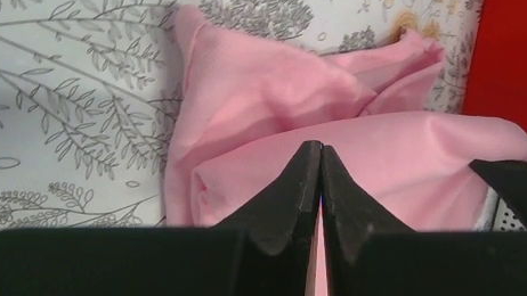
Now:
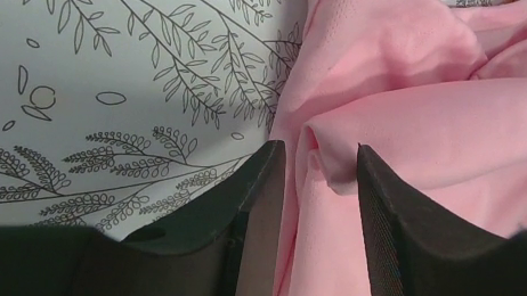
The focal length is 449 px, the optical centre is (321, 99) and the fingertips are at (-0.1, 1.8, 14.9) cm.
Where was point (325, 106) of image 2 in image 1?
[213, 152]
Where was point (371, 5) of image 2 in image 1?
[239, 64]
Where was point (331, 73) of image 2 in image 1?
[212, 123]
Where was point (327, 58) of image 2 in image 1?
[205, 111]
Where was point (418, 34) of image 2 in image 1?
[294, 82]
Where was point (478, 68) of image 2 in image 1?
[368, 103]
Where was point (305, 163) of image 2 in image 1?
[197, 202]
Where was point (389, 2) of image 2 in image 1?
[258, 60]
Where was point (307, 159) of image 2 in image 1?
[198, 199]
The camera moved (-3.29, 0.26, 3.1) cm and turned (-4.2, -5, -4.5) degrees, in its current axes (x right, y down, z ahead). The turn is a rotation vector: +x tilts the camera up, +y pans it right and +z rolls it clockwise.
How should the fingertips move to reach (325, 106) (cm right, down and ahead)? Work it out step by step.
Match in image 1: (213, 152)
Lens distortion: small
Corrected for the turn = (213, 152) rotated by (4.2, 5, 4.5) degrees = (252, 111)
Disparity in x = 252 - 325 = -73 px
Pixels from centre = 252 - 321 = -69 px
Depth = (focal length * move right - pixels from centre * move ahead) / disparity = (449 * (-3.29) - (-69) * 3.1) / (-73) = (-1477.21 - (-213.9)) / (-73) = -1263.31 / (-73) = 17.3 cm
Right of the camera = (x - centre x) * depth / focal length = (325 - 321) * 17.3 / 449 = 0.2 cm
Down from the camera = (y - centre y) * depth / focal length = (106 - 99) * 17.3 / 449 = 0.3 cm
From the fingertips = (right, down, depth) - fingertips = (0.2, 0.3, 17.3) - (-0.1, 1.8, 14.9) = (0.3, -1.5, 2.4) cm
Is that point where the fingertips would close? no
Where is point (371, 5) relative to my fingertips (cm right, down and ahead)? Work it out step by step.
Match in image 1: (239, 64)
Lens distortion: small
Corrected for the turn = (239, 64) rotated by (4.2, 5, 4.5) degrees = (283, 26)
Disparity in x = 283 - 371 = -88 px
Pixels from centre = 283 - 321 = -38 px
Depth = (focal length * move right - pixels from centre * move ahead) / disparity = (449 * (-3.29) - (-38) * 3.1) / (-88) = (-1477.21 - (-117.8)) / (-88) = -1359.41 / (-88) = 15.4 cm
Right of the camera = (x - centre x) * depth / focal length = (371 - 321) * 15.4 / 449 = 1.7 cm
Down from the camera = (y - centre y) * depth / focal length = (5 - 99) * 15.4 / 449 = -3.2 cm
From the fingertips = (right, down, depth) - fingertips = (1.7, -3.2, 15.4) - (-0.1, 1.8, 14.9) = (1.8, -5.0, 0.5) cm
Is that point where the fingertips would close? no
